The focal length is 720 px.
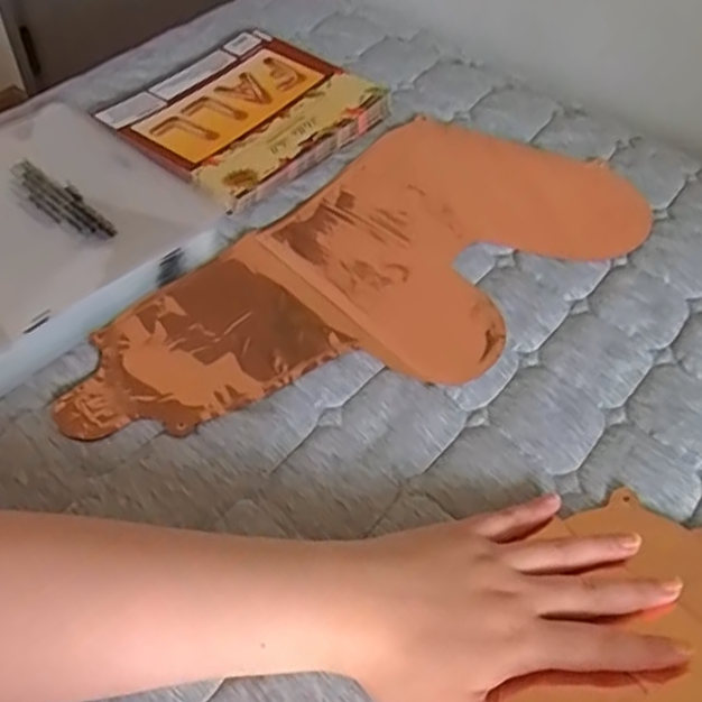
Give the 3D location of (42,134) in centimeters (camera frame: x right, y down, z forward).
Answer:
(-24.6, -17.3, 57.4)

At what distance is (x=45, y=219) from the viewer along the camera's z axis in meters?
0.524

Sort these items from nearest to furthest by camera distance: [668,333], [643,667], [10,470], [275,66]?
[643,667], [10,470], [668,333], [275,66]

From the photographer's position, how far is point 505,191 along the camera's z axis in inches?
23.20

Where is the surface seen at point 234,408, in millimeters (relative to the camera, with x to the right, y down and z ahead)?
(-71, 35, 442)

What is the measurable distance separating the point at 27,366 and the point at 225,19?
44.8cm

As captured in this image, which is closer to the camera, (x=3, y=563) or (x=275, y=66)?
(x=3, y=563)

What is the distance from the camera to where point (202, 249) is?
0.525m

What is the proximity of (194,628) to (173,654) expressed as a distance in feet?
0.049

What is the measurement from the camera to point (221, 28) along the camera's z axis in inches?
27.99

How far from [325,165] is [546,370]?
0.255m

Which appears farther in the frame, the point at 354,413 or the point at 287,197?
the point at 287,197

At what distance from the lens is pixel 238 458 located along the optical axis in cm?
42.0

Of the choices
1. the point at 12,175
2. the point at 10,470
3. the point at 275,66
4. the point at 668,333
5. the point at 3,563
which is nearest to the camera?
the point at 3,563

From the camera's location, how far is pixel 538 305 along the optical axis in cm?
50.8

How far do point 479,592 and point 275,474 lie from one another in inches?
5.25

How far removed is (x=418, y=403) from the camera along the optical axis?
1.485 ft

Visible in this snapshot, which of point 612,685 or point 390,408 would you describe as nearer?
point 612,685

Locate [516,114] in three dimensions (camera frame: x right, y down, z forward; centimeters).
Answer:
(15.0, -21.4, 65.3)

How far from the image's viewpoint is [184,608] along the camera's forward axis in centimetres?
31.5

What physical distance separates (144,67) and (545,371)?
46.1 cm

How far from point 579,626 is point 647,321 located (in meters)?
0.239

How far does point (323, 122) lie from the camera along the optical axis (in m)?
0.617
